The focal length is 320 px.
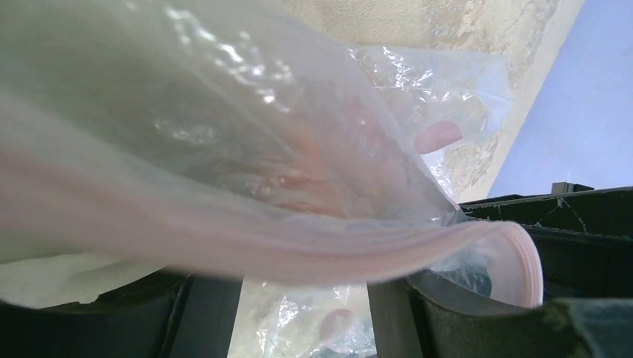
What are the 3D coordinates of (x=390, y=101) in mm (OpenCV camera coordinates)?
(45, -51, 207)

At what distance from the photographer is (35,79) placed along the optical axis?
86 mm

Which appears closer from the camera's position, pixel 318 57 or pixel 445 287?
pixel 445 287

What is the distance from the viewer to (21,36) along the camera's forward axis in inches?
3.20

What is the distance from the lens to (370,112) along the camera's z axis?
193mm

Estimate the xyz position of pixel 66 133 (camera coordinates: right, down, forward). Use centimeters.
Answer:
(-7.6, -1.4, 9.5)

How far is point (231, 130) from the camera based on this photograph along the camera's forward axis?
0.431ft

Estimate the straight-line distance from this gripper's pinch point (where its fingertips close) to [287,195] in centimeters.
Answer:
2.0

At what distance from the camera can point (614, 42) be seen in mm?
456

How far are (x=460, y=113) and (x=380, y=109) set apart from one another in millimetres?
136

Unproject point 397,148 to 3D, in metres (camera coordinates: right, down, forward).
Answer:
(0.052, -0.022, 0.217)

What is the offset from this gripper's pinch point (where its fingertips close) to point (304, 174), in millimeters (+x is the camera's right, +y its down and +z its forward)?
(0, -27, 11)

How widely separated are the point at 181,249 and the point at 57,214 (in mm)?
40

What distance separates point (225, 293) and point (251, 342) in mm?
134

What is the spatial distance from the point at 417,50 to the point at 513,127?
0.33 m

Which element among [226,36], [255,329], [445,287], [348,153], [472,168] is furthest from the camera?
[472,168]

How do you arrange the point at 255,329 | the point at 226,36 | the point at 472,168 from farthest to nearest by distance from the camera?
the point at 472,168, the point at 255,329, the point at 226,36

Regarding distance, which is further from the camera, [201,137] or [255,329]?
[255,329]

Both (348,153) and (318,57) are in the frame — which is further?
(348,153)

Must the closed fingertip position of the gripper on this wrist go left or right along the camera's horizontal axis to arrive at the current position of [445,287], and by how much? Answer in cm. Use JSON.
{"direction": "right", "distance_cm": 3.8}

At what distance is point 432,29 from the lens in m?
0.21

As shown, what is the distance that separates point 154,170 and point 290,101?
65 mm

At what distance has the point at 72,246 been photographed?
105 millimetres

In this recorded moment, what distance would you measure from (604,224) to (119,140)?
0.18m

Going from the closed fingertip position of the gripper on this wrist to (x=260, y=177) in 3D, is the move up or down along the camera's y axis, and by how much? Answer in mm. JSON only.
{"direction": "up", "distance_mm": 26}

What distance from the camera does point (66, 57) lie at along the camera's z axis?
0.09 m

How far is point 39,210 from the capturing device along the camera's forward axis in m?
0.10
